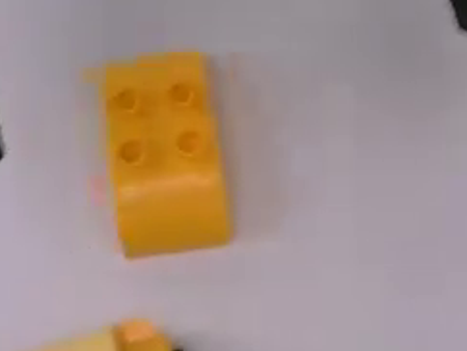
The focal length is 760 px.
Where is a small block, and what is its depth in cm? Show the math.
Pixel: (168, 153)
Edge pixels: (150, 55), (178, 251)
Span in the image = √((178 - 150)² + (251 - 55)²) = 198 px
Real span ≈ 6.0 cm
Depth = focal length · real span / span in the image = 760 · 6.0 / 198 = 23.0 cm
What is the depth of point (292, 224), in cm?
22.6
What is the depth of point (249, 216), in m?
0.228
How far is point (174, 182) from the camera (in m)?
0.209
